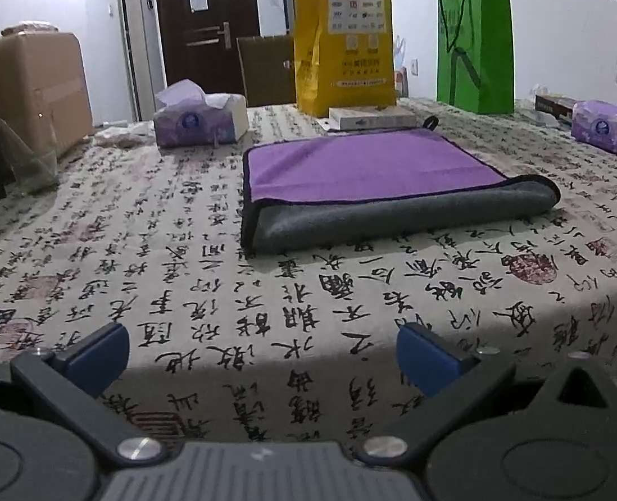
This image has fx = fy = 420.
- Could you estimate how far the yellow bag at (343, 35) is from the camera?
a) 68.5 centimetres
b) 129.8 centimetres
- a
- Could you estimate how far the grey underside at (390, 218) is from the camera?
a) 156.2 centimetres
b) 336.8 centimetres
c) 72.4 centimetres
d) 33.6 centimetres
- d
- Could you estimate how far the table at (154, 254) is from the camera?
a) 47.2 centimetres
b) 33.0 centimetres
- b
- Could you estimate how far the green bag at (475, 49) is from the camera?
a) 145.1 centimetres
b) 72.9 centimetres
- b
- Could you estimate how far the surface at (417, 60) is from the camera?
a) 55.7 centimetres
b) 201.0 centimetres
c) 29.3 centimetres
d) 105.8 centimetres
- b
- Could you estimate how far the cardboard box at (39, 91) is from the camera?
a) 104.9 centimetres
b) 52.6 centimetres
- b
